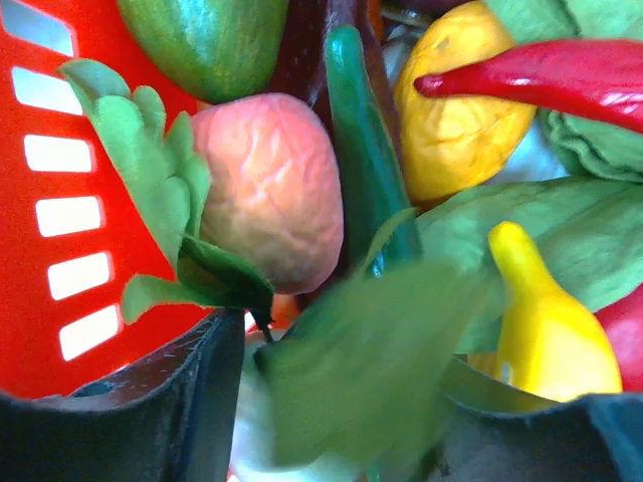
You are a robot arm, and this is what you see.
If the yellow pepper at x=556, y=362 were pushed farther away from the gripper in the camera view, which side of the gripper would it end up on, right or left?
Right.
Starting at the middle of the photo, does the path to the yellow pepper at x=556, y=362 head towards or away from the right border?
Towards.
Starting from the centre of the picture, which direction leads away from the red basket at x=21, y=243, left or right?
Right.
